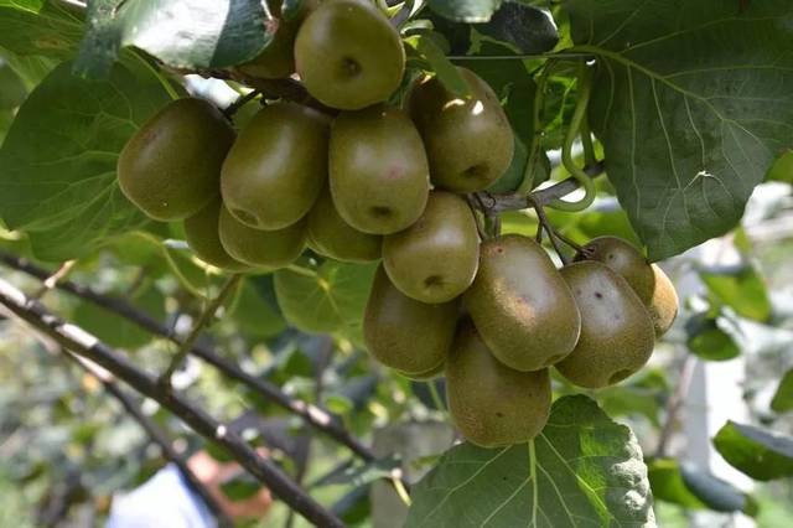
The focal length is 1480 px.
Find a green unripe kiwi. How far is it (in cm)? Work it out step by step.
Location: (522, 304)
Opposite edges: (495, 238), (548, 366)
Size in pixels = √((548 - 495)² + (366 - 238)²) = 139 px
True size ≈ 5.9 cm
Depth = focal length · true size / size in pixels = 1480 · 5.9 / 139 = 62.8 cm
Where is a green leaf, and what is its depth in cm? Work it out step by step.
Location: (694, 487)
Opposite edges: (648, 472), (749, 506)
Size in pixels = √((749 - 648)² + (506 - 472)²) = 107 px
True size ≈ 7.4 cm
Depth = focal length · true size / size in pixels = 1480 · 7.4 / 107 = 102.4 cm
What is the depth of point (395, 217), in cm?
60.9
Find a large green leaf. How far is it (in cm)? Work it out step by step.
Location: (325, 296)
Opposite edges: (278, 301), (368, 290)
Size in pixels = √((368 - 278)² + (301 - 290)²) = 91 px
True size ≈ 5.8 cm
Depth = focal length · true size / size in pixels = 1480 · 5.8 / 91 = 94.3 cm
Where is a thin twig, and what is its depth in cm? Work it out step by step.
Location: (543, 192)
Opposite edges: (492, 210), (605, 169)
Size in pixels = √((605 - 492)² + (210 - 169)²) = 120 px
True size ≈ 5.8 cm
Depth = focal length · true size / size in pixels = 1480 · 5.8 / 120 = 71.5 cm
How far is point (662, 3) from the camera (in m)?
0.708
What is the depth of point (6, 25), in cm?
68.6
